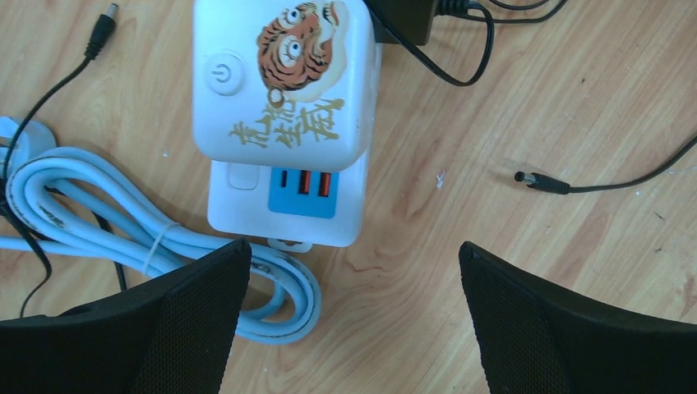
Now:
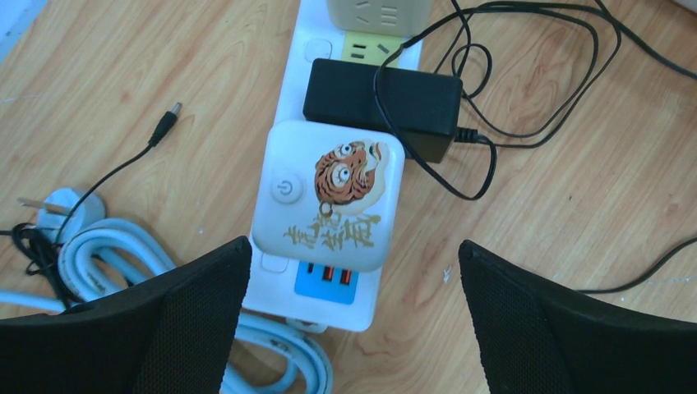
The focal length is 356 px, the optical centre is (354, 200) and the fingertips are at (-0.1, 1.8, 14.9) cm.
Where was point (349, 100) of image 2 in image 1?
out of view
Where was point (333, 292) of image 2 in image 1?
[312, 206]
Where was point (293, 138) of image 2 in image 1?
[225, 10]
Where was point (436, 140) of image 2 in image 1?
[414, 6]
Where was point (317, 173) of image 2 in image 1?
[260, 51]
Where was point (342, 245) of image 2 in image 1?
[300, 140]
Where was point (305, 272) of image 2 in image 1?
[278, 186]
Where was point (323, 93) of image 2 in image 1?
out of view
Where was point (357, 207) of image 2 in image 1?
[314, 91]
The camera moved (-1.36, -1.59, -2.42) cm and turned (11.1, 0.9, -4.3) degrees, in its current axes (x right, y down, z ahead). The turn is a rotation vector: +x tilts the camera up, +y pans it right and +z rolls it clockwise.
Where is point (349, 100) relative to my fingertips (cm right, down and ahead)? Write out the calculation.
Same point in image 1: out of view, so can't triangulate
Depth ≈ 16.1 cm
Right of the camera = (x - centre x) · depth / focal length = (349 - 354) · 16.1 / 356 = -0.2 cm
Down from the camera = (y - centre y) · depth / focal length = (100 - 200) · 16.1 / 356 = -4.5 cm
From the fingertips = (right, down, depth) - fingertips = (-0.2, -4.5, 16.1) - (-0.1, 1.8, 14.9) = (-0.1, -6.3, 1.2) cm
If I closed now, would that point be between the fingertips? no
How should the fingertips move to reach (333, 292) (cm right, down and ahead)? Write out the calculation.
Same point in image 1: (312, 206)
Lens distortion: small
Without the rotation = (312, 206) rotated by (-11.1, -0.9, 4.3) degrees = (302, 273)
Shift in x = 302 - 333 = -31 px
Pixels from centre = 302 - 354 = -52 px
Depth = (focal length · move right - pixels from centre · move ahead) / shift = (356 · (-1.36) - (-52) · (-2.42)) / (-31) = (-484.16 - 125.84) / (-31) = -610 / (-31) = 19.7 cm
Right of the camera = (x - centre x) · depth / focal length = (333 - 354) · 19.7 / 356 = -1.2 cm
Down from the camera = (y - centre y) · depth / focal length = (292 - 200) · 19.7 / 356 = 5.1 cm
From the fingertips = (right, down, depth) - fingertips = (-1.2, 5.1, 19.7) - (-0.1, 1.8, 14.9) = (-1.1, 3.3, 4.8) cm
If I closed now, would that point be between the fingertips? no
